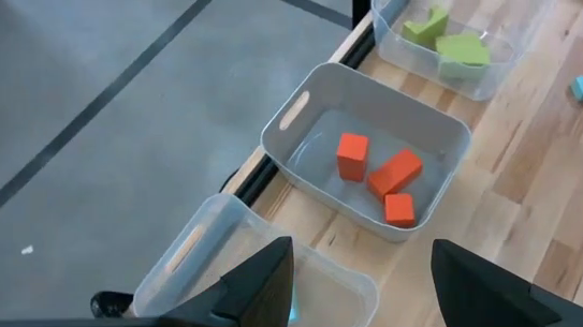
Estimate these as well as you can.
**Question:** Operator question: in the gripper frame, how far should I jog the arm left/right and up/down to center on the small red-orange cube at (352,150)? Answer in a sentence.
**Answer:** Aligning the claw with the small red-orange cube at (352,150) in the end effector's frame takes 0.001 metres right and 0.026 metres down.

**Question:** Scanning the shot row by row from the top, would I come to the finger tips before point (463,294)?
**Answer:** Yes.

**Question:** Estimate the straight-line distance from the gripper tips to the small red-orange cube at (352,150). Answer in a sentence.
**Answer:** The gap from the gripper tips to the small red-orange cube at (352,150) is around 0.274 metres.

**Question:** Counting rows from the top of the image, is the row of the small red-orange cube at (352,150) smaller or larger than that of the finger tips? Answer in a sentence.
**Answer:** The row number is smaller for the small red-orange cube at (352,150).

